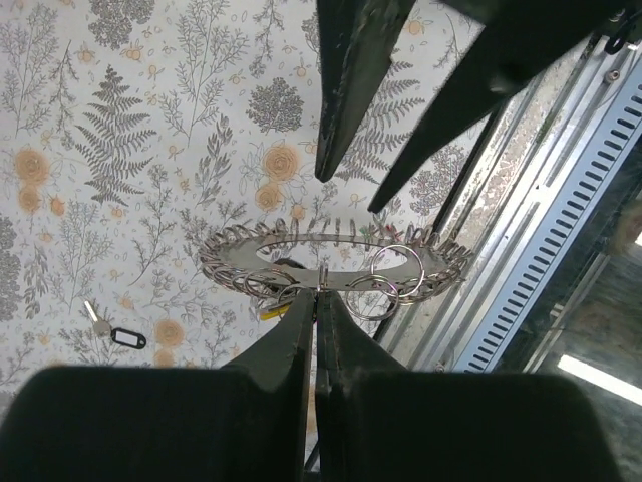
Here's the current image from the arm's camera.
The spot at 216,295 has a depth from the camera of 0.476 meters.
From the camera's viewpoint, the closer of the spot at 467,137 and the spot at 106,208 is the spot at 467,137.
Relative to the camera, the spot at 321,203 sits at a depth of 0.435 meters.
